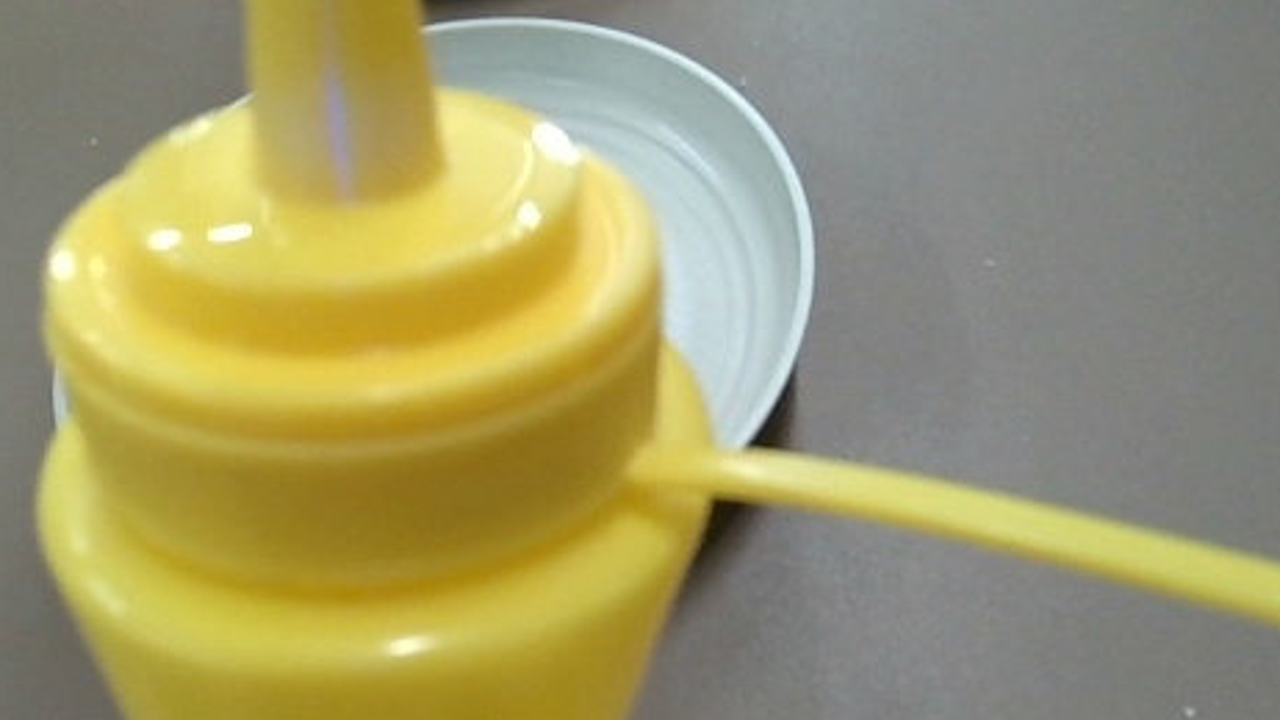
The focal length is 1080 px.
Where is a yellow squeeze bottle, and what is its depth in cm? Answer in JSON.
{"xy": [367, 569], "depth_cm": 7.7}
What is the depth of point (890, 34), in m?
0.328
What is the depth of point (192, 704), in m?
0.080
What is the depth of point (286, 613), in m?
0.078
